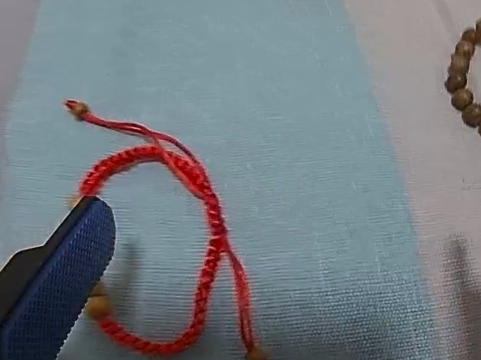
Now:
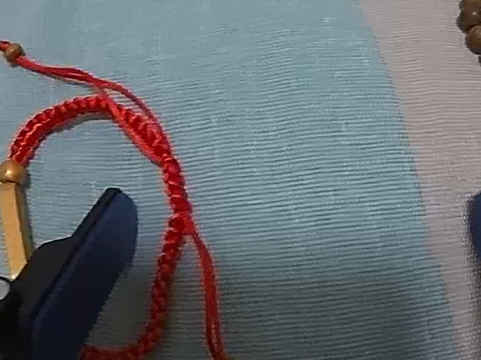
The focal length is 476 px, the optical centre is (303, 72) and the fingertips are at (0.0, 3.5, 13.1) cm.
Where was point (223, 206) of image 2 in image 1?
[257, 232]
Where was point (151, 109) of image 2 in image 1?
[196, 156]
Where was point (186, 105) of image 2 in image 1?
[227, 154]
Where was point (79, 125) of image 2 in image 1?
[136, 168]
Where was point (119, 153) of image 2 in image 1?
[168, 190]
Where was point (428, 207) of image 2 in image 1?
[419, 237]
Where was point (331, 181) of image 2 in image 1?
[343, 216]
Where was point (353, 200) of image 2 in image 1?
[359, 230]
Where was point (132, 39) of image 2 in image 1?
[182, 99]
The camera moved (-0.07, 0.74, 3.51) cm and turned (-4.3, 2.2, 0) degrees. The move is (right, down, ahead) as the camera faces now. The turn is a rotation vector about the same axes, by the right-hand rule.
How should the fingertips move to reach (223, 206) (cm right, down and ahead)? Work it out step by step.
Match in image 1: (257, 232)
Lens distortion: small
Without the rotation = (257, 232) rotated by (4.3, -2.2, 0) degrees = (240, 194)
Disparity in x = 240 − 223 = 17 px
Pixels from centre = 240 − 303 = -63 px
Depth = (focal length × move right − pixels from centre × move ahead) ÷ disparity = (476 × (-0.07) − (-63) × 3.51) ÷ 17 = (-33.32 − (-221.13)) ÷ 17 = 187.81 ÷ 17 = 11.0 cm
Right of the camera ≈ -1.9 cm
Down from the camera ≈ 3.3 cm
From the fingertips = (right, down, depth) − fingertips = (-1.9, 3.3, 11.0) − (0.0, 3.5, 13.1) = (-1.9, -0.2, -2.1) cm
Between the fingers? yes
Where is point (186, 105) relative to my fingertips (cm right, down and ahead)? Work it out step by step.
Match in image 1: (227, 154)
Lens distortion: small
Without the rotation = (227, 154) rotated by (4.3, -2.2, 0) degrees = (209, 118)
Disparity in x = 209 − 186 = 23 px
Pixels from centre = 209 − 303 = -94 px
Depth = (focal length × move right − pixels from centre × move ahead) ÷ disparity = (476 × (-0.07) − (-94) × 3.51) ÷ 23 = (-33.32 − (-329.94)) ÷ 23 = 296.62 ÷ 23 = 12.9 cm
Right of the camera = (x − centre x) × depth ÷ focal length = (186 − 303) × 12.9 ÷ 476 = -3.2 cm
Down from the camera = (y − centre y) × depth ÷ focal length = (105 − 72) × 12.9 ÷ 476 = 0.9 cm
From the fingertips = (right, down, depth) − fingertips = (-3.2, 0.9, 12.9) − (0.0, 3.5, 13.1) = (-3.2, -2.6, -0.2) cm
Between the fingers? no
